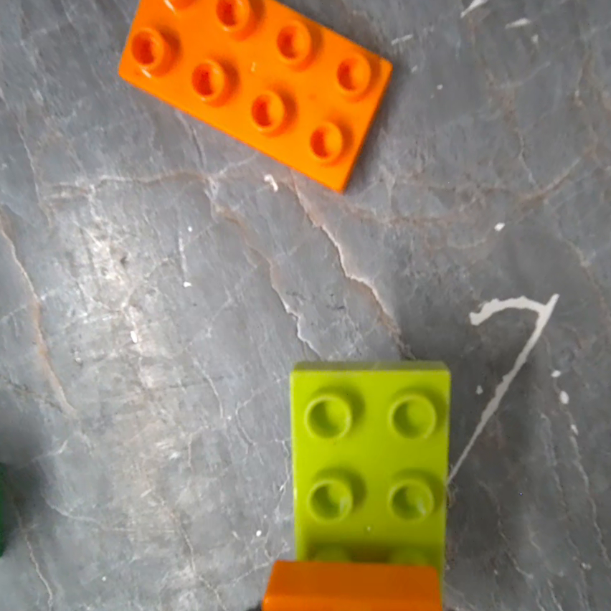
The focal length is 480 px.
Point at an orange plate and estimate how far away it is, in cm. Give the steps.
Location: (225, 54)
Edges: (137, 8), (369, 127)
Size in pixels = √((369 − 137)² + (127 − 8)²) = 261 px
Physical size ≈ 6.3 cm
Distance from the camera = focal length × physical size ÷ size in pixels = 480 × 6.3 ÷ 261 = 11.6 cm
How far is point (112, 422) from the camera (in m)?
0.148
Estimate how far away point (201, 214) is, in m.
0.136
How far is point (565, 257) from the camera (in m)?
0.135
